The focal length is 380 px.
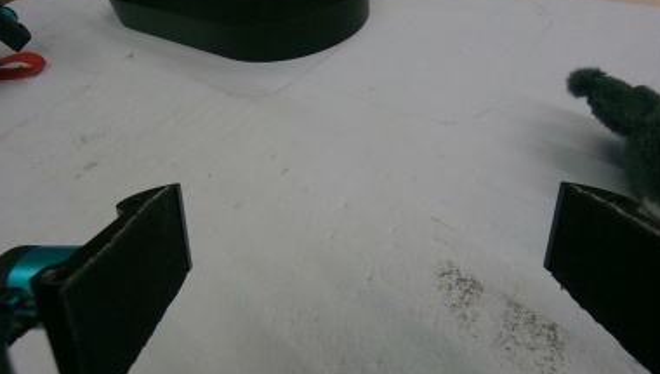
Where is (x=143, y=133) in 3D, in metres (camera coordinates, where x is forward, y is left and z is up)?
(0.249, 0.124, 0.036)

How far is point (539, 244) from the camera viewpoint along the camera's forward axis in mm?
161

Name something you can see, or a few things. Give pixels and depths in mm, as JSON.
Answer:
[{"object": "dark grey plush toy", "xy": [653, 138], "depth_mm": 148}]

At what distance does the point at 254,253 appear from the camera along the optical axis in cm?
17.5

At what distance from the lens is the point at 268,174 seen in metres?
0.209

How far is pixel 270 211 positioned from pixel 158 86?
0.547 ft

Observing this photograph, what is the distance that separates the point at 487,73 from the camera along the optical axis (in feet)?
0.818

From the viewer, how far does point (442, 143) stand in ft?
0.688

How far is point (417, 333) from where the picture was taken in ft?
0.467

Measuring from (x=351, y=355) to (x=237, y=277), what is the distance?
0.060 m

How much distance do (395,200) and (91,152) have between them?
0.646 feet

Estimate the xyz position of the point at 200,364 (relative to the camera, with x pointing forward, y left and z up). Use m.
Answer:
(0.143, 0.049, -0.067)

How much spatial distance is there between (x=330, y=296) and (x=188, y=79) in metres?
0.216

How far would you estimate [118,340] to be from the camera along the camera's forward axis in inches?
2.53

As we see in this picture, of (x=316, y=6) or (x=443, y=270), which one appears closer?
(x=443, y=270)

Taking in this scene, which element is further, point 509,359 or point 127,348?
point 509,359

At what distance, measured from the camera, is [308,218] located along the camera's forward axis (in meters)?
0.185

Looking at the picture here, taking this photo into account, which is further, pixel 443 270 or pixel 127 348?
pixel 443 270
